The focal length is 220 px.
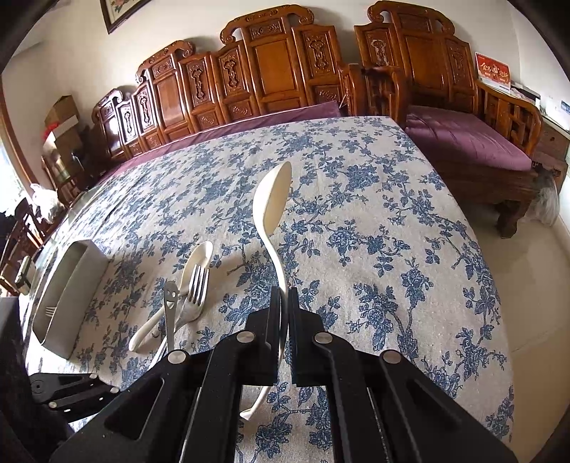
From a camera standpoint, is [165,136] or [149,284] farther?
[165,136]

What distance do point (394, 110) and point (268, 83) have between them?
2.468 feet

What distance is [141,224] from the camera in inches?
13.59

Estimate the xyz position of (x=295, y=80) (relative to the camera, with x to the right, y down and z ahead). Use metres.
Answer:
(0.061, -0.828, 0.918)

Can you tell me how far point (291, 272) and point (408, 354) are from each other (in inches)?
5.13

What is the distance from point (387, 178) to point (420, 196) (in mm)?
56

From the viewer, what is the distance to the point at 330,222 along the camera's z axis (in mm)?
244

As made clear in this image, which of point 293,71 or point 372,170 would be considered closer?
point 372,170

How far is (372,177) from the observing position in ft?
0.935

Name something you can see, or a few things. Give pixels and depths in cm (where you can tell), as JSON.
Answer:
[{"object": "white utensil holder", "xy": [68, 285]}, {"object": "white ladle-like spoon", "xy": [273, 203], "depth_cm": 14.1}]

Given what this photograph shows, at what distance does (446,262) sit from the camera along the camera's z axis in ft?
0.567

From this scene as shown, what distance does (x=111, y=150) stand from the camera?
1.358 meters

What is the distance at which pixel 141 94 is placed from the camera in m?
1.049

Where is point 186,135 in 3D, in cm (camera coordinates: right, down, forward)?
(-61.4, -66.3, 118.2)

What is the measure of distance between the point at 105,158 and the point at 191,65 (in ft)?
3.925

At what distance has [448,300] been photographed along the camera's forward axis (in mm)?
148

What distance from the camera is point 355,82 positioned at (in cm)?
45.8

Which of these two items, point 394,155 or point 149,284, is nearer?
point 149,284
